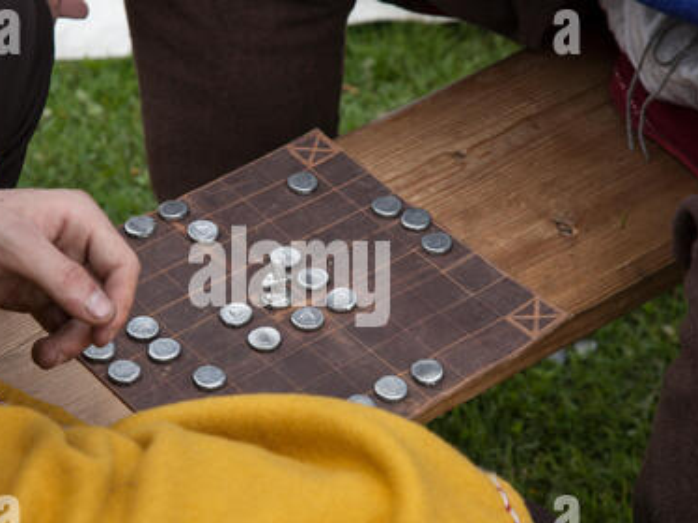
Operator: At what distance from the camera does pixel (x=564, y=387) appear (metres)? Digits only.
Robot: 1.76
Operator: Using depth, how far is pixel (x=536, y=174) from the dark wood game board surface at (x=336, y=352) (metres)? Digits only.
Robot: 0.28
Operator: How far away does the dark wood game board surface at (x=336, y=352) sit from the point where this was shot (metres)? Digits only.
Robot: 1.22
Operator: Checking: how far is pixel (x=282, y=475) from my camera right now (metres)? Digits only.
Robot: 0.98
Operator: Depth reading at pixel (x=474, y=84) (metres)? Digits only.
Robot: 1.50
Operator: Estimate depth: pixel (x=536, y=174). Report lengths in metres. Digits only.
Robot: 1.41
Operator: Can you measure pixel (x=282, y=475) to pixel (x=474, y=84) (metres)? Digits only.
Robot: 0.62
